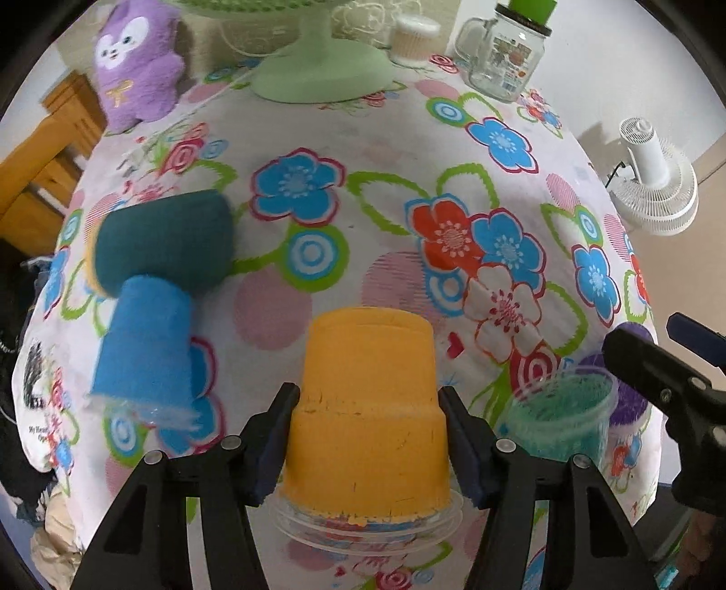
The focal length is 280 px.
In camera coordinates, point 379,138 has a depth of 21.4 centimeters.
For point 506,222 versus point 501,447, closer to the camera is point 501,447.
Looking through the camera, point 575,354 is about 18.3 centimeters away.
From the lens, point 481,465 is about 6.6 centimeters away.
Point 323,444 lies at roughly 7.9 centimeters from the camera.
